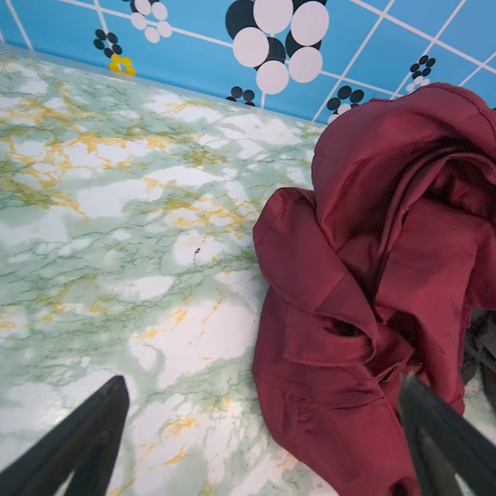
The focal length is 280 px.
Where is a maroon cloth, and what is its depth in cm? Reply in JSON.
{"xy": [406, 242], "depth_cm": 22.8}
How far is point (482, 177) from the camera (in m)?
0.22
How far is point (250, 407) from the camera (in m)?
0.28
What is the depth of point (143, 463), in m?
0.24
